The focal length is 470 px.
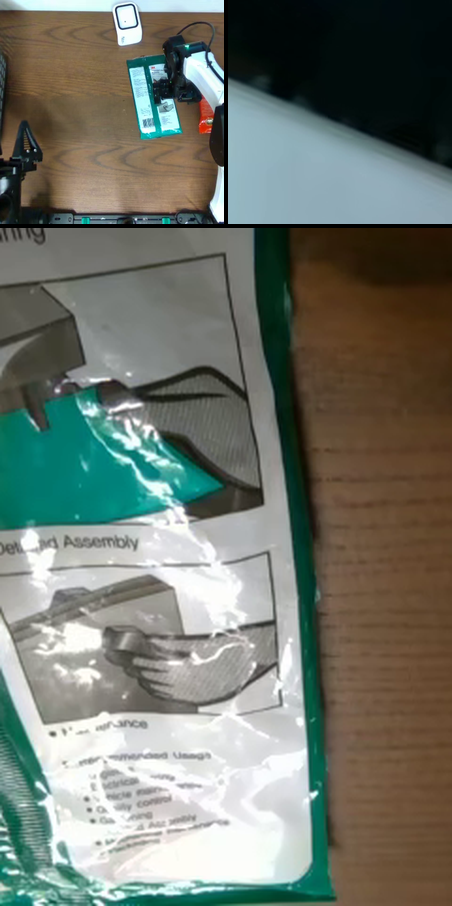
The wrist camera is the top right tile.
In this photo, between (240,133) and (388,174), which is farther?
(388,174)

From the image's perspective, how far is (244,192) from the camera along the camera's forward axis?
2.092ft

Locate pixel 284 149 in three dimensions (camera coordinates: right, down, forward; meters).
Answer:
(-0.079, 0.052, 0.649)

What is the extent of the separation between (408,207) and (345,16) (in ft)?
0.97

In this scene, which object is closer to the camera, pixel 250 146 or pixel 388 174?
pixel 250 146

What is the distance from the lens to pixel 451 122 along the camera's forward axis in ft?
2.36

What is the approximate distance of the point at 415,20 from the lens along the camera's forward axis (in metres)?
0.68

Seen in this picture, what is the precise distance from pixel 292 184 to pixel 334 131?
9.5cm

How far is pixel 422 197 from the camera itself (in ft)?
2.37

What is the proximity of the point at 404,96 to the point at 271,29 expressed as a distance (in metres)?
0.21

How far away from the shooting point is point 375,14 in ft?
2.19

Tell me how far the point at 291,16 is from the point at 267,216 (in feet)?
0.92

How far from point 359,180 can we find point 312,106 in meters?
0.13

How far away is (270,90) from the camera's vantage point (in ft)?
2.08

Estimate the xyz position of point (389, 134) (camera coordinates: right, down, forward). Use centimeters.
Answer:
(6.8, 3.4, 69.5)

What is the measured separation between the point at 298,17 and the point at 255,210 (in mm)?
274

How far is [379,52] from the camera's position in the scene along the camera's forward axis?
675 millimetres

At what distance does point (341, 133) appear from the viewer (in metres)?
0.67

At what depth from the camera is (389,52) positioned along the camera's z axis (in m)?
0.68

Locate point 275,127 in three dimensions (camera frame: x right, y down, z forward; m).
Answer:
(-0.090, 0.022, 0.641)
